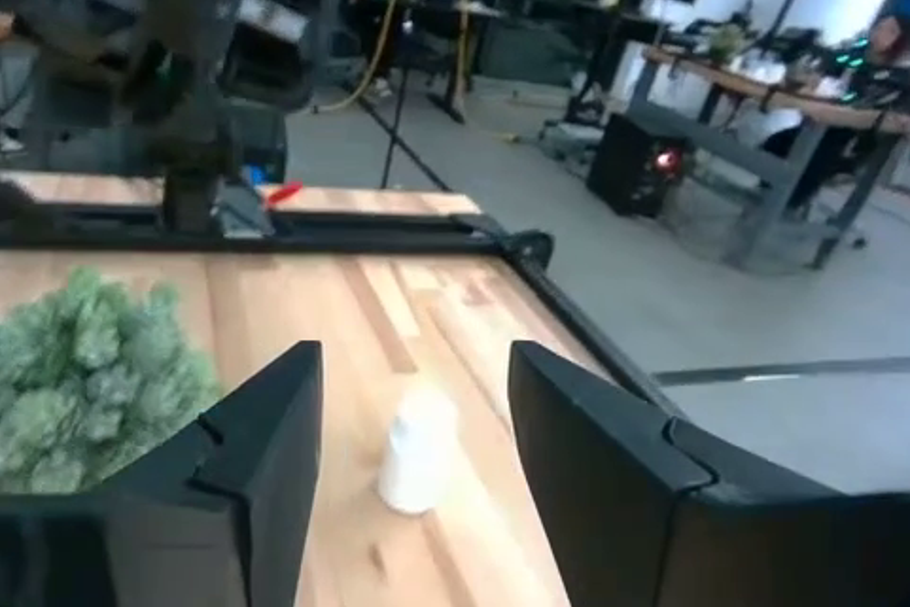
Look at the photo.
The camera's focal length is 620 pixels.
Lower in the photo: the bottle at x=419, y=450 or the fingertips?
the bottle at x=419, y=450

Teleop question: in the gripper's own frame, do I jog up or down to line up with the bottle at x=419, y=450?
down

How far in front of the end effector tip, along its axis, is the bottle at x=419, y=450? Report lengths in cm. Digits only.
21.8

